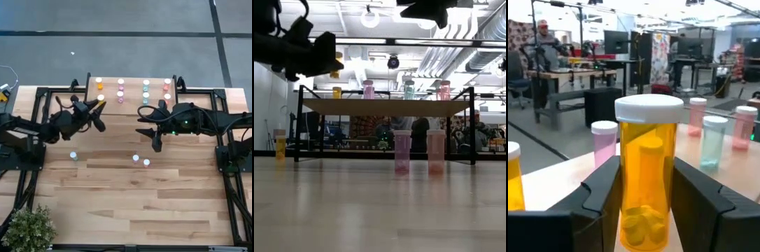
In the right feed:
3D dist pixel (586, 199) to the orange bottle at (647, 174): 0.03 m
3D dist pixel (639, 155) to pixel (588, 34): 4.92 m
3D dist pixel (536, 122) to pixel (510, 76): 0.88 m
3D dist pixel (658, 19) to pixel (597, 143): 5.47 m
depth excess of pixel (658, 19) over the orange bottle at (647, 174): 5.01 m
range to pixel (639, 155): 0.09 m
